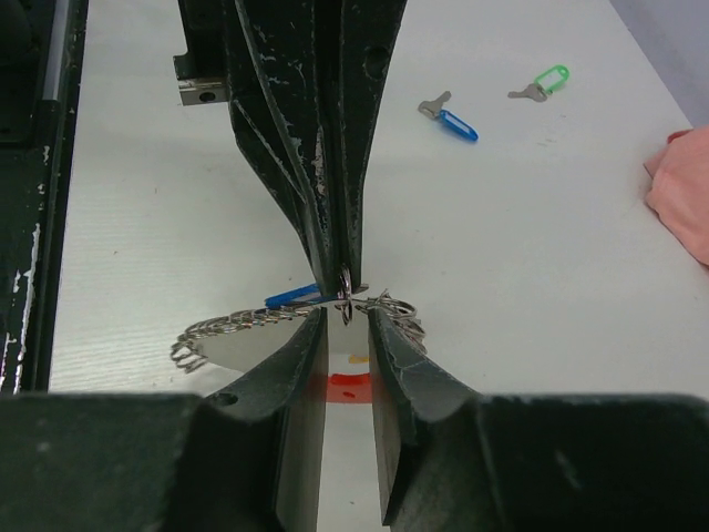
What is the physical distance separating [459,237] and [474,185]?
2.58 inches

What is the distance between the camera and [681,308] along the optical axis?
40.2 cm

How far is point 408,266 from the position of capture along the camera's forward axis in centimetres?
35.1

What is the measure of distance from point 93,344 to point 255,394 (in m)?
0.245

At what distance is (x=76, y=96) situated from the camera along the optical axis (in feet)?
1.156

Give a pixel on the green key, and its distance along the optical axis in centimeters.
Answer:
[546, 81], 50.6 centimeters

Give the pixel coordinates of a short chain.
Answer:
[228,325]

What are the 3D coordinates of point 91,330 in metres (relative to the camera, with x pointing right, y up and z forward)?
(-0.168, -0.041, 0.274)

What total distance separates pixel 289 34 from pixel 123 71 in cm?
33.8

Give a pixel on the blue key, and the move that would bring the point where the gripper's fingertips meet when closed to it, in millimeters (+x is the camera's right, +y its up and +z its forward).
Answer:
(458, 124), offset (105, 159, 279)

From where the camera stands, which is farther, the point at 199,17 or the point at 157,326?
the point at 157,326

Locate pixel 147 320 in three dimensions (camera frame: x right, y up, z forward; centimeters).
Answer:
(-13.7, -3.5, 28.5)

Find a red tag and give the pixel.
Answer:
(347, 382)

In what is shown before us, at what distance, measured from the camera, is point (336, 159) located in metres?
0.136

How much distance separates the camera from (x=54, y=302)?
276 millimetres

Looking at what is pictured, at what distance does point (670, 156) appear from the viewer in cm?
44.8

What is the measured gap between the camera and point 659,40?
0.605m

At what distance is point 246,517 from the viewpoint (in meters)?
0.049

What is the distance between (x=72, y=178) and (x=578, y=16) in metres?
0.668

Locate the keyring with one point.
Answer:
(347, 295)

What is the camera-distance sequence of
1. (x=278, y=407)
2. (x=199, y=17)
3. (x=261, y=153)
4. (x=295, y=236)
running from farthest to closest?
(x=295, y=236) > (x=261, y=153) > (x=199, y=17) > (x=278, y=407)

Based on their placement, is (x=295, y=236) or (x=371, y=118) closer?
(x=371, y=118)
